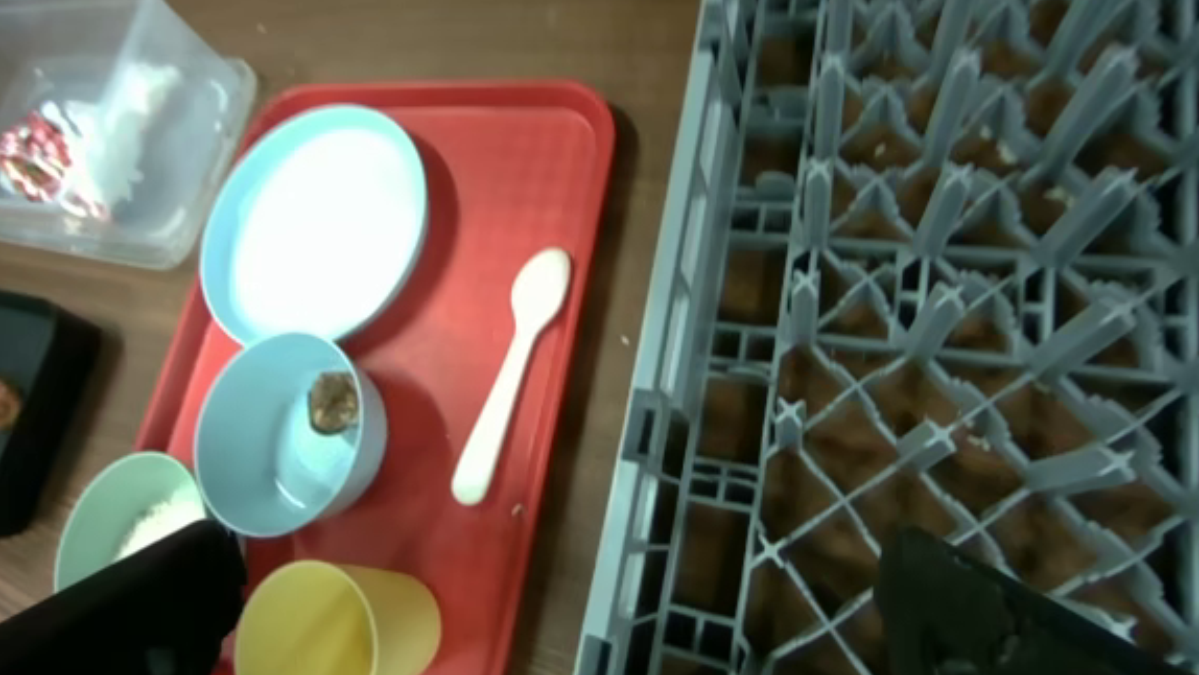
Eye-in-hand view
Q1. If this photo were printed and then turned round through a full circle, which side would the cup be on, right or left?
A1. left

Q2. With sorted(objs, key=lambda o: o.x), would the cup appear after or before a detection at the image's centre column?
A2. before

